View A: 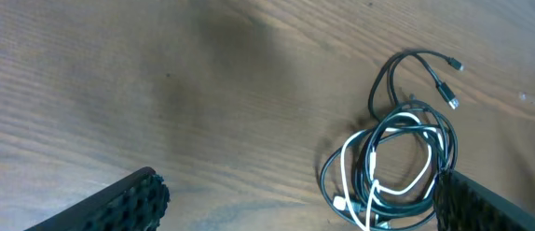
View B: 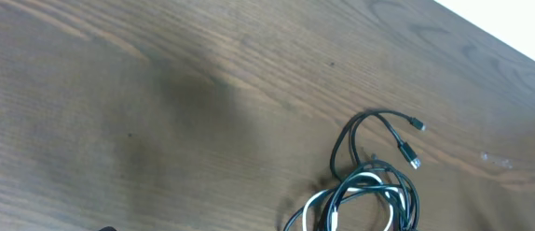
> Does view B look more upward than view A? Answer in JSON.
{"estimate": "yes"}
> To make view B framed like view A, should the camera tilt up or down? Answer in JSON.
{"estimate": "down"}
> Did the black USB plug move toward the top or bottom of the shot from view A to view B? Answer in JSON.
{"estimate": "bottom"}
